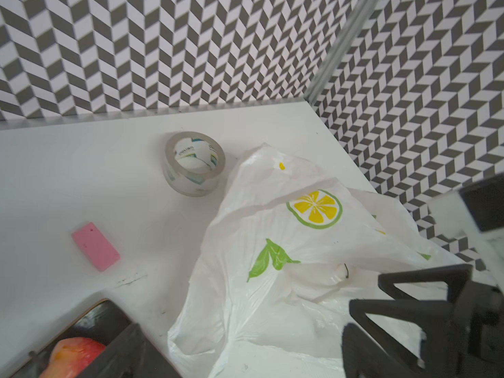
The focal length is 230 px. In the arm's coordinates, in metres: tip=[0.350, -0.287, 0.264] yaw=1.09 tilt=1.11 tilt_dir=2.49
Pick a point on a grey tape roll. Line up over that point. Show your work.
Grey tape roll: pixel (193, 163)
Spot straight below the gripper: (177, 361)
Offset right in the image ≈ -0.004 m
Offset up in the image ≈ 0.304 m
Image right, in the arm's axes = (cos(yaw), sin(yaw)) = (cos(1.09), sin(1.09)) = (0.462, 0.887)
Image up, in the arm's axes = (-sin(yaw), cos(yaw)) = (-0.887, 0.462)
Move = offset right × image right + offset up × image up = -0.004 × (0.462, 0.887) + 0.304 × (-0.887, 0.462) = (-0.271, 0.137) m
Target = tip + move = (0.350, -0.287) + (-0.271, 0.137) = (0.079, -0.150) m
Length of the move = √((-0.271)² + 0.137²) = 0.304 m
Already lined up (within 0.02 m)? 0.304 ≥ 0.02, so no
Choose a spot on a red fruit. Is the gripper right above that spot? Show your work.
Red fruit: pixel (75, 352)
Spot straight below the gripper: (177, 361)
Offset right in the image ≈ -0.099 m
Offset up in the image ≈ 0.007 m
Image right, in the arm's axes = (cos(yaw), sin(yaw)) = (cos(1.09), sin(1.09)) = (0.462, 0.887)
Image up, in the arm's axes = (-sin(yaw), cos(yaw)) = (-0.887, 0.462)
Move = offset right × image right + offset up × image up = -0.099 × (0.462, 0.887) + 0.007 × (-0.887, 0.462) = (-0.052, -0.085) m
Target = tip + move = (0.350, -0.287) + (-0.052, -0.085) = (0.298, -0.372) m
Length of the move = √((-0.052)² + (-0.085)²) = 0.100 m
Lined up (within 0.02 m)? 0.100 ≥ 0.02, so no
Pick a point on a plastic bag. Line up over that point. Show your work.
Plastic bag: pixel (303, 239)
Spot straight below the gripper: (177, 361)
Offset right in the image ≈ 0.117 m
Offset up in the image ≈ 0.107 m
Image right, in the arm's axes = (cos(yaw), sin(yaw)) = (cos(1.09), sin(1.09)) = (0.462, 0.887)
Image up, in the arm's axes = (-sin(yaw), cos(yaw)) = (-0.887, 0.462)
Move = offset right × image right + offset up × image up = 0.117 × (0.462, 0.887) + 0.107 × (-0.887, 0.462) = (-0.041, 0.153) m
Target = tip + move = (0.350, -0.287) + (-0.041, 0.153) = (0.309, -0.134) m
Length of the move = √((-0.041)² + 0.153²) = 0.158 m
Already lined up (within 0.02 m)? 0.158 ≥ 0.02, so no
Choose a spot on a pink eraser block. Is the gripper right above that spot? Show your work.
Pink eraser block: pixel (93, 244)
Spot straight below the gripper: (177, 361)
Offset right in the image ≈ -0.125 m
Offset up in the image ≈ 0.125 m
Image right, in the arm's axes = (cos(yaw), sin(yaw)) = (cos(1.09), sin(1.09)) = (0.462, 0.887)
Image up, in the arm's axes = (-sin(yaw), cos(yaw)) = (-0.887, 0.462)
Move = offset right × image right + offset up × image up = -0.125 × (0.462, 0.887) + 0.125 × (-0.887, 0.462) = (-0.169, -0.053) m
Target = tip + move = (0.350, -0.287) + (-0.169, -0.053) = (0.181, -0.340) m
Length of the move = √((-0.169)² + (-0.053)²) = 0.177 m
Lined up (within 0.02 m)? 0.177 ≥ 0.02, so no
